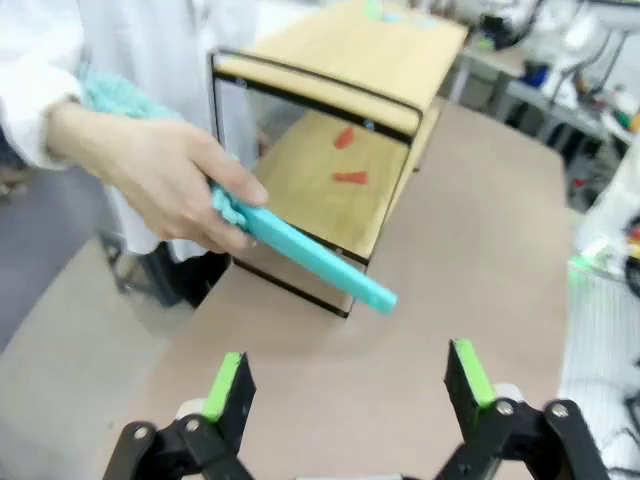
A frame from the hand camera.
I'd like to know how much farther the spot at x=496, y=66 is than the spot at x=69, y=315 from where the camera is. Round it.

0.2 metres.

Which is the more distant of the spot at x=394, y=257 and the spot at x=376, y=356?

The spot at x=394, y=257.

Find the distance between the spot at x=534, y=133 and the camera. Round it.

2.1 metres.

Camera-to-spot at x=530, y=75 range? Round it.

1.6 metres.

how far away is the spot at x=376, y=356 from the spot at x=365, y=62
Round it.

0.4 metres.

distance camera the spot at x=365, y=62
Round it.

0.3 metres.

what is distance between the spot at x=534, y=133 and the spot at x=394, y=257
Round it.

2.1 metres.

